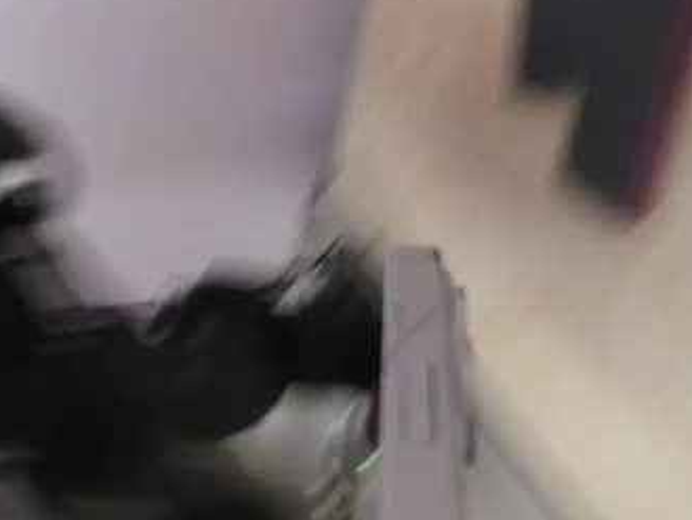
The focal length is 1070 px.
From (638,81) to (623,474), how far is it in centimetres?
16.7

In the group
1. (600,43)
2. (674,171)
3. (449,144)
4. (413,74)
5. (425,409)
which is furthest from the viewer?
(413,74)

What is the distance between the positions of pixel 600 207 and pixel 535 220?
0.237 feet

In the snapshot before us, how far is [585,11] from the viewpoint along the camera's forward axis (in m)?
0.483

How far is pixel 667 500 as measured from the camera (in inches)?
16.26

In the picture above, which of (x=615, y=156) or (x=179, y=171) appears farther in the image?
(x=179, y=171)

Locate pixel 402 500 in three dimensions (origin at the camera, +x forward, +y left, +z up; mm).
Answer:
(91, -5, -21)

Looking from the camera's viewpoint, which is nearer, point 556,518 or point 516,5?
point 556,518

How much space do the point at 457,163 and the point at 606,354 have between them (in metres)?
0.197

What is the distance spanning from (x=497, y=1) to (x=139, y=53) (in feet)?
1.065

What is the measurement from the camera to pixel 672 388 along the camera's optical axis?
1.371 ft

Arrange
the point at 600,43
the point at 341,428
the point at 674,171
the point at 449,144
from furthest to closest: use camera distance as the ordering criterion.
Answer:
the point at 341,428, the point at 449,144, the point at 600,43, the point at 674,171

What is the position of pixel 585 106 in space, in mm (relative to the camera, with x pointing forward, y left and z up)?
(481, -110, 70)

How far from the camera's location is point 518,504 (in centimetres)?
52.0

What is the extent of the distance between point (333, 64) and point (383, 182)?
0.161 m

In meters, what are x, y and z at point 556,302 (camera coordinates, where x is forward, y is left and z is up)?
(0.509, -0.101, -0.021)

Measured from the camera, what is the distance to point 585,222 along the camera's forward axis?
1.605 ft

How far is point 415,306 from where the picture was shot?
0.417ft

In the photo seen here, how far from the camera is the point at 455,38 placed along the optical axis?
0.641m

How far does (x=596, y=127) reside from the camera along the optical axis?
0.471m

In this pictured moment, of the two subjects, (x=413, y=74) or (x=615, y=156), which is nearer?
(x=615, y=156)

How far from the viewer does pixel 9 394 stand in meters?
0.254

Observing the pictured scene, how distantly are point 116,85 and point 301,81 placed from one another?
0.147 meters
